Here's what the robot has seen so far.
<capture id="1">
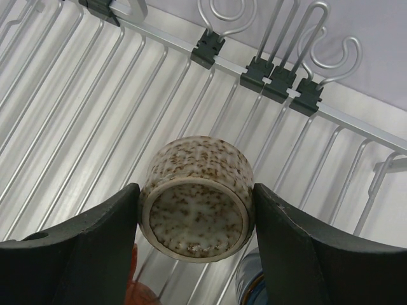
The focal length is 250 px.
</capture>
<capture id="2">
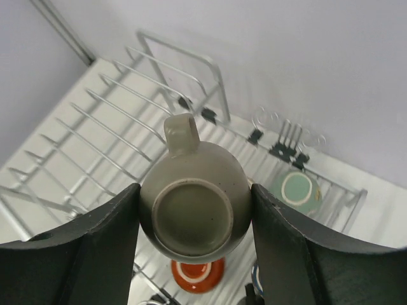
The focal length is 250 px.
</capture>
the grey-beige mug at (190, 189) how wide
around 5.6 cm
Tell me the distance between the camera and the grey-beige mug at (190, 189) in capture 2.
around 11.5 cm
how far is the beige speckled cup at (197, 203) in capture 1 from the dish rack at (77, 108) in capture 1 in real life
around 20.5 cm
